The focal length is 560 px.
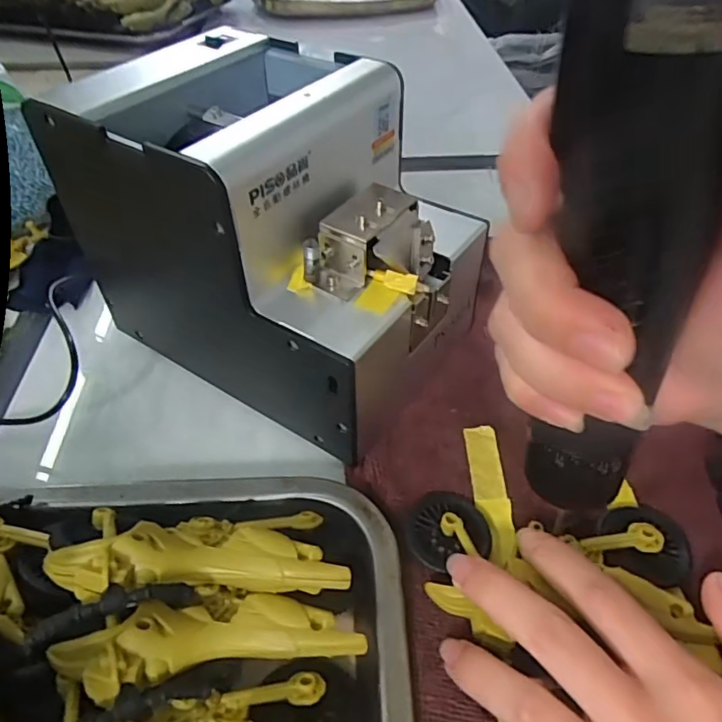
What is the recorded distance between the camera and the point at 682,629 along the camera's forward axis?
215 millimetres

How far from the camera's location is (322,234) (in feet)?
0.835

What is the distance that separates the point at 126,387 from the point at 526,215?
26.1 centimetres

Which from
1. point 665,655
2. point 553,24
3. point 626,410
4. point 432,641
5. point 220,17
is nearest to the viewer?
point 626,410

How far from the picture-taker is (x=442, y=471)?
10.72 inches

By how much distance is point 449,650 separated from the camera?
21.3cm

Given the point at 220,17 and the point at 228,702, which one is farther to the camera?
the point at 220,17

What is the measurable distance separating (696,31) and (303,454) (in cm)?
23.9

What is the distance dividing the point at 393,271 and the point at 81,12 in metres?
0.700

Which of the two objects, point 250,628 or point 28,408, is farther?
point 28,408

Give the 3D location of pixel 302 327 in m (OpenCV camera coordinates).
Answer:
(-0.025, -0.014, 0.241)

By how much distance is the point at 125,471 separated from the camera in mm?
288

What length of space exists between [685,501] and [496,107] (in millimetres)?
889

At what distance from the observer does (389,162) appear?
0.966 ft

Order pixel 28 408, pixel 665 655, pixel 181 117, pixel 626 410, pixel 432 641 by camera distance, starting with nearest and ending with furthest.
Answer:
pixel 626 410 < pixel 665 655 < pixel 432 641 < pixel 181 117 < pixel 28 408

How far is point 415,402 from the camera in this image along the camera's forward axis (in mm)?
302

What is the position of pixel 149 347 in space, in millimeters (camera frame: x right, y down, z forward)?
(-127, -8, 338)

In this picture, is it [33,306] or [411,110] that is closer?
[33,306]

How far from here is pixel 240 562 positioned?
8.01 inches

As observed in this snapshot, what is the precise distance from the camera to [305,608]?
204 mm

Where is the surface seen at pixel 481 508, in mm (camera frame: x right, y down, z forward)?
(56, 69, 264)

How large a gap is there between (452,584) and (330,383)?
0.095 m

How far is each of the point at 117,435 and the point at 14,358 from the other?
0.098 meters
